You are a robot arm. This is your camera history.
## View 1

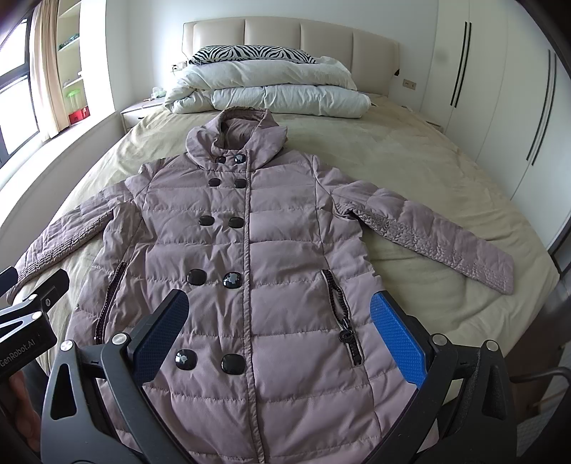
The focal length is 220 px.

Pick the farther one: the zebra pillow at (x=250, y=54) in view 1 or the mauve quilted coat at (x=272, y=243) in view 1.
The zebra pillow
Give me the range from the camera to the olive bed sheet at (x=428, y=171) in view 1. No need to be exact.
60 centimeters
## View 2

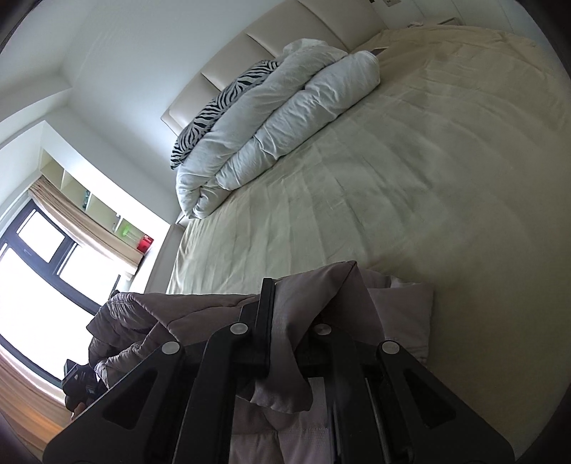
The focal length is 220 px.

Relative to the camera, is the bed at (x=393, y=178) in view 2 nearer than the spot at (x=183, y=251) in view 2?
Yes
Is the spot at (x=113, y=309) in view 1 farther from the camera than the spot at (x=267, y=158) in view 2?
No
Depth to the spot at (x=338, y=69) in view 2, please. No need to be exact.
50 centimeters
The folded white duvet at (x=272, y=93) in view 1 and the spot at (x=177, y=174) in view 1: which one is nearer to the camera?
The spot at (x=177, y=174) in view 1
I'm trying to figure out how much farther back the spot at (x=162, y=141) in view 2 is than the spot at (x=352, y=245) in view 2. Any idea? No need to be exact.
129 centimeters
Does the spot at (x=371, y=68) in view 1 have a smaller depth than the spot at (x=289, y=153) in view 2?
No
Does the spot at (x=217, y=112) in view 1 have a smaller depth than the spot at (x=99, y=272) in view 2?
Yes
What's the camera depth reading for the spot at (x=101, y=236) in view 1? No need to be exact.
32 centimeters
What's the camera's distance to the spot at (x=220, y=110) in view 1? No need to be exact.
90 centimeters
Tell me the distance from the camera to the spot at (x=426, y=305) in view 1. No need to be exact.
28 centimeters
